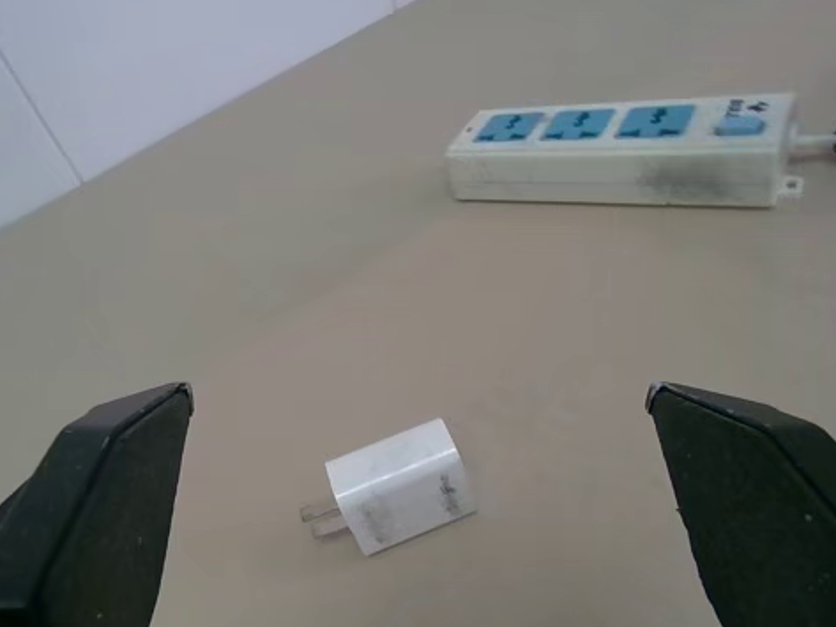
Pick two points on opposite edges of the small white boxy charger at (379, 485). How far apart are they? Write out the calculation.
True span ≈ 3.5 cm
Edges: (364, 447), (401, 541)
Span in pixels = √((401 − 364)² + (541 − 447)²) = 101 px
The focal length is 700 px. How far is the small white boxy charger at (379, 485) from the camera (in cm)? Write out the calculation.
Distance from the camera = focal length × true span ÷ span in pixels = 700 × 3.5 ÷ 101 = 24.3 cm
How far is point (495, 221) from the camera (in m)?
0.396
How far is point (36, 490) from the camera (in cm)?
6.7
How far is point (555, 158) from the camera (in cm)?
36.8
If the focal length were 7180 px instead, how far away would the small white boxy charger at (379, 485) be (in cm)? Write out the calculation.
Distance from the camera = focal length × true span ÷ span in pixels = 7180 × 3.5 ÷ 101 = 248.8 cm
